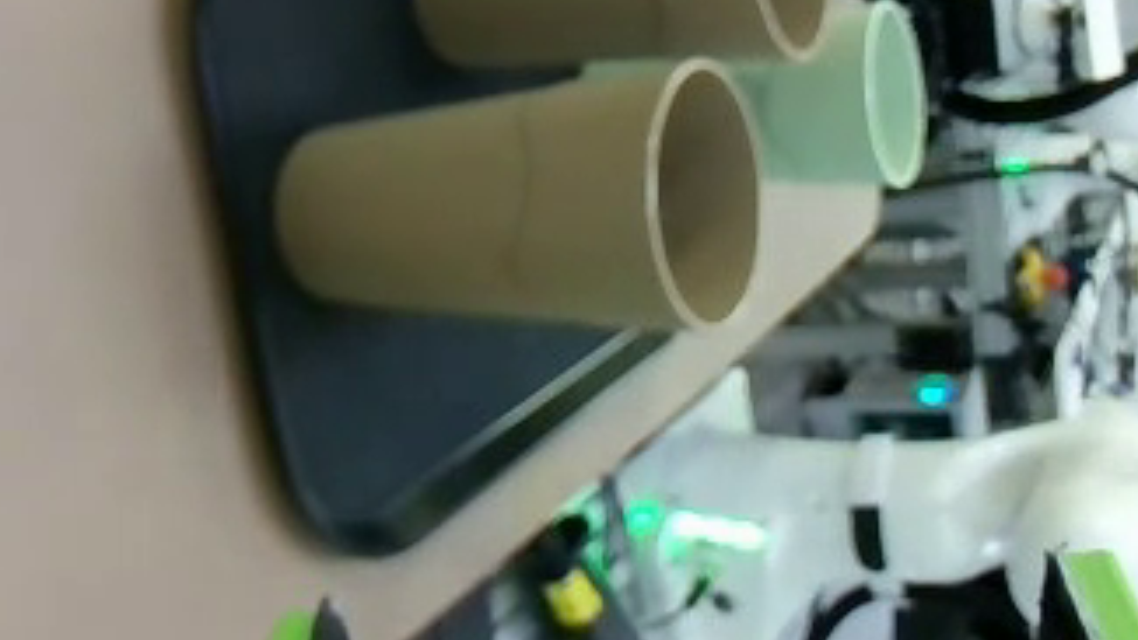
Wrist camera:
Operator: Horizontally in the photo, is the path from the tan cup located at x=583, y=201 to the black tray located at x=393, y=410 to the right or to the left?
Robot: Left.
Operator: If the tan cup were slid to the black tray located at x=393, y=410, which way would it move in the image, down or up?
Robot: Down.
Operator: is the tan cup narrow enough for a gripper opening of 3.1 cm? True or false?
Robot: False.
